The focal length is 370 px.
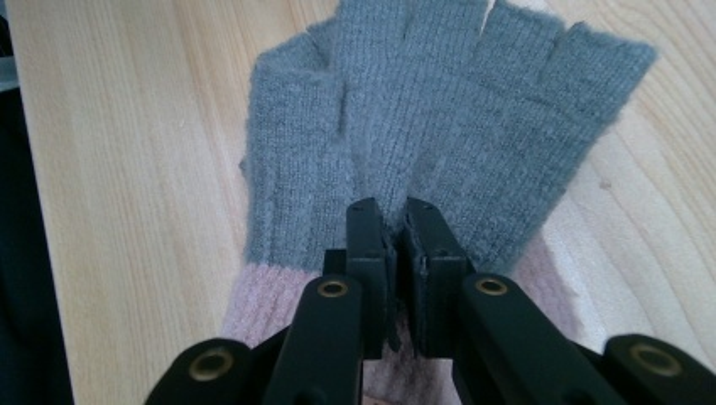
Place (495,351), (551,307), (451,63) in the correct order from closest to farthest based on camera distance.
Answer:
1. (495,351)
2. (451,63)
3. (551,307)

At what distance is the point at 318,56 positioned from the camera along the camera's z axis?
14.2cm

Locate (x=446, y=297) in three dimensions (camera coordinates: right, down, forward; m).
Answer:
(0.018, 0.019, 0.073)

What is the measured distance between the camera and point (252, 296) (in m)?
0.110

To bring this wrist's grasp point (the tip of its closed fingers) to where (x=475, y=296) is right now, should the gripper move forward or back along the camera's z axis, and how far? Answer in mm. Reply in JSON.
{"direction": "back", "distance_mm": 48}

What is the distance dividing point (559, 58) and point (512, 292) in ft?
0.215

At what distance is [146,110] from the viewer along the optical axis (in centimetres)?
16.7

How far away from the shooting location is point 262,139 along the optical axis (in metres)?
0.103

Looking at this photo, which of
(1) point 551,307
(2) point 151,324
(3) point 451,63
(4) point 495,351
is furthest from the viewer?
(2) point 151,324

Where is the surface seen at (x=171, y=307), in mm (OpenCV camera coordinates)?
(-78, 44, 153)

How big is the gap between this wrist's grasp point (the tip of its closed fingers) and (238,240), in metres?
0.073

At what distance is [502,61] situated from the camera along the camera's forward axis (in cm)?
9.8

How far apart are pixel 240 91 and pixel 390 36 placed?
0.283 ft

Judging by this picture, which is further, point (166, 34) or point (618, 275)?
point (166, 34)

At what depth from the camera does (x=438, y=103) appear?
0.101 metres

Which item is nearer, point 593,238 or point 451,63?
point 451,63

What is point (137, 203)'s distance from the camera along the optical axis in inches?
6.35

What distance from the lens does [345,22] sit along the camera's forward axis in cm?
10.5

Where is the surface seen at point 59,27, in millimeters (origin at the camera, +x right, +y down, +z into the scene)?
(-145, -85, 178)

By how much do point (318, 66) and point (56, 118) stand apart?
0.132 meters

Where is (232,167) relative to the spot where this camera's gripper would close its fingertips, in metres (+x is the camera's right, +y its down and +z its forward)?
(-0.063, -0.021, 0.047)

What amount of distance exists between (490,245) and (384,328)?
0.043 m

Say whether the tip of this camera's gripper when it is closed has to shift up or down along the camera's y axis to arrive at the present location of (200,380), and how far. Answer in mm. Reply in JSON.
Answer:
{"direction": "down", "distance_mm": 19}

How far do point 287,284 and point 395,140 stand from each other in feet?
0.172

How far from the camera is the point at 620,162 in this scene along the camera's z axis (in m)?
0.146

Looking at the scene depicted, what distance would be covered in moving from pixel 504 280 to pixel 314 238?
0.054 m
